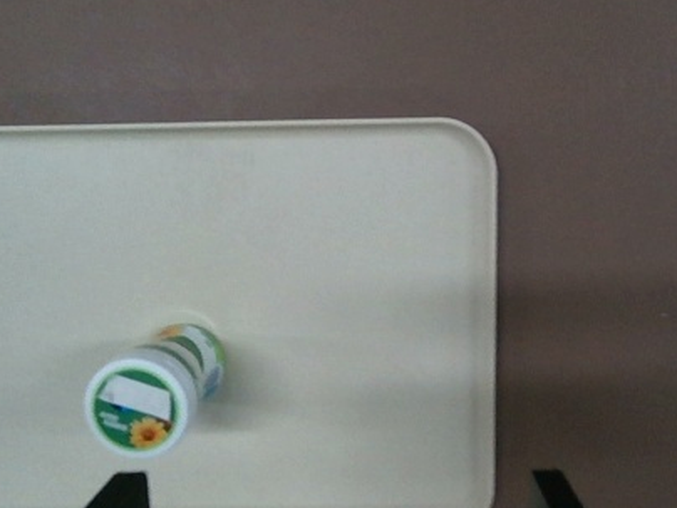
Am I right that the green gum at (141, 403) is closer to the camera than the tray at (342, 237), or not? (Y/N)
Y
